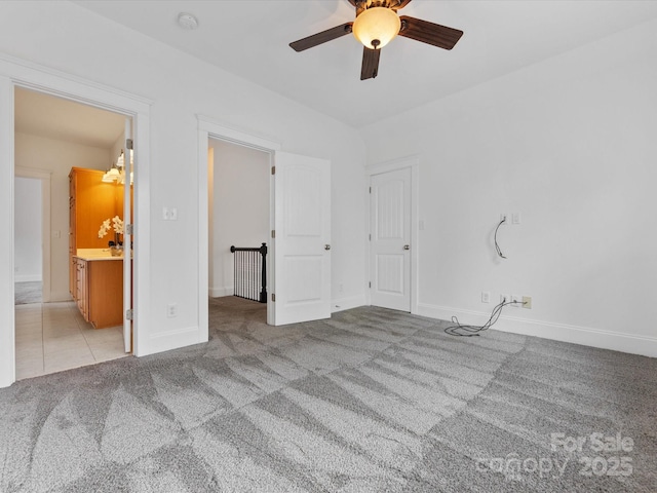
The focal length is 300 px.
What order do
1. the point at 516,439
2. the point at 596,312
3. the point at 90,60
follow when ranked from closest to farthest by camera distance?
the point at 516,439, the point at 90,60, the point at 596,312

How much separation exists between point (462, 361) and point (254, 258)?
13.1 ft

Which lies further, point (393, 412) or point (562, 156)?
point (562, 156)

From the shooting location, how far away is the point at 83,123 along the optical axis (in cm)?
429

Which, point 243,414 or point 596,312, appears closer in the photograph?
point 243,414

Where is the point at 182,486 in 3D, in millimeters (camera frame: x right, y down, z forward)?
(-551, 904, 1112)

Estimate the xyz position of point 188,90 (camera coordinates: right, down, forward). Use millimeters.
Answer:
(-1299, -1441, 2734)

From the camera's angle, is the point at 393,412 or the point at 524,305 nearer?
the point at 393,412

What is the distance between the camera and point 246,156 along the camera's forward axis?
5895 millimetres

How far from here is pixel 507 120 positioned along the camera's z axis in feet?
10.5

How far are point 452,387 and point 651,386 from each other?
4.26 feet

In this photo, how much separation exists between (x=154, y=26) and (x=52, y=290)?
4938 millimetres

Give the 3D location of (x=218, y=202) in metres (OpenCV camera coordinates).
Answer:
(-2.07, -0.82, 5.52)

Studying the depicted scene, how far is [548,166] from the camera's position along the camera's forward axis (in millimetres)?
2947

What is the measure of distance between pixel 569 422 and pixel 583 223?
2014 mm

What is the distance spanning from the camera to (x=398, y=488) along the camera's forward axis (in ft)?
3.63

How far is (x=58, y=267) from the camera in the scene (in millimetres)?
5148

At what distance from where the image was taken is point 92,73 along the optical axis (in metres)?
2.24

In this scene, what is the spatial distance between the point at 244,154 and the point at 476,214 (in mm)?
4424

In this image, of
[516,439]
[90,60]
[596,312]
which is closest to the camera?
[516,439]

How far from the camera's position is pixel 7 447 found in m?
1.33

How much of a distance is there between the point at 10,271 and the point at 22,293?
210 inches

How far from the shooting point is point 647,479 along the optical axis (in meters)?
1.17
